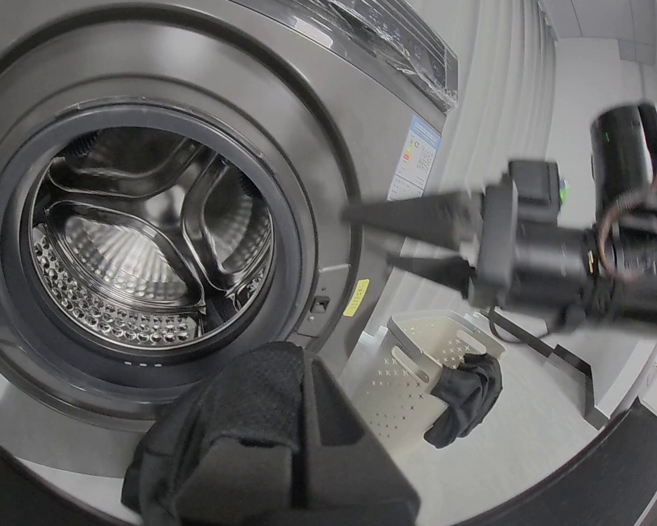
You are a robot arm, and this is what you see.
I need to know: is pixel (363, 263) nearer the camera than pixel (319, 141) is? No.
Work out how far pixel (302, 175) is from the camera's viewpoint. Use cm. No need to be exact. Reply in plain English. It's roughly 22 centimetres from the lens.
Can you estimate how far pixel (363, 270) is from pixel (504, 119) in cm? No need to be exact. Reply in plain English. Around 146 centimetres.
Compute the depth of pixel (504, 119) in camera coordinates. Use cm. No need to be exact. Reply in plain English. The depth is 107 centimetres.
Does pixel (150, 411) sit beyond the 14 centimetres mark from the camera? Yes.
